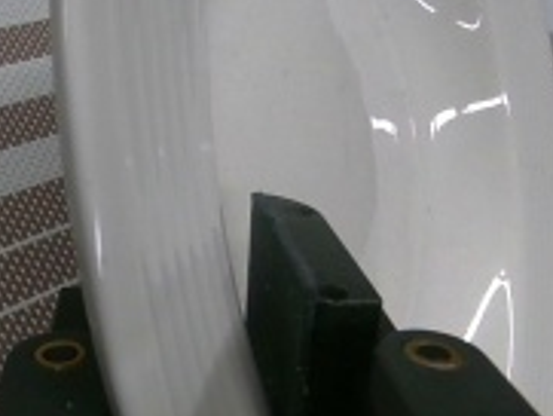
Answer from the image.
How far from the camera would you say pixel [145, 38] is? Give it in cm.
approx. 7.6 centimeters
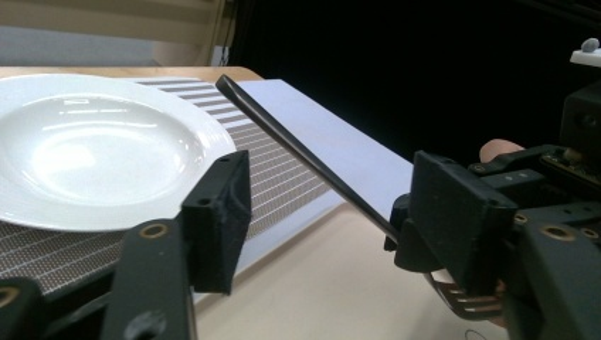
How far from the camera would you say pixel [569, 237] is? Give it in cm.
approx. 6.4 centimeters
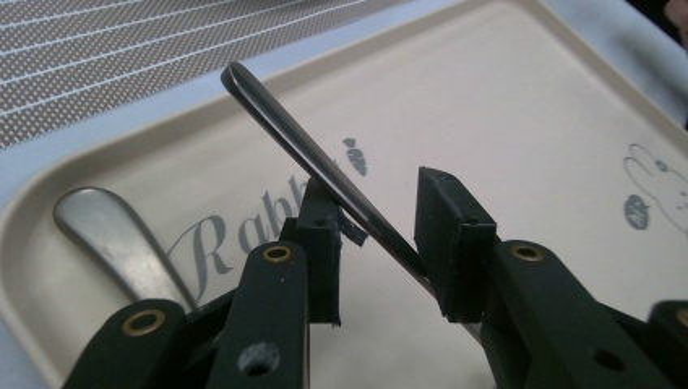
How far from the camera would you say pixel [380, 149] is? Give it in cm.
approx. 17.0 centimeters
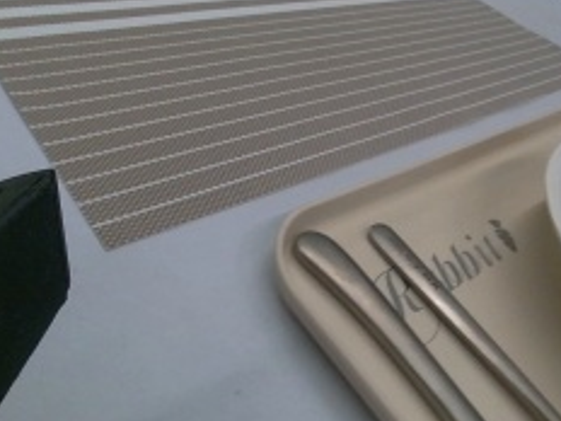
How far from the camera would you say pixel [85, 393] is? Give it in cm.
approx. 15.5 centimeters
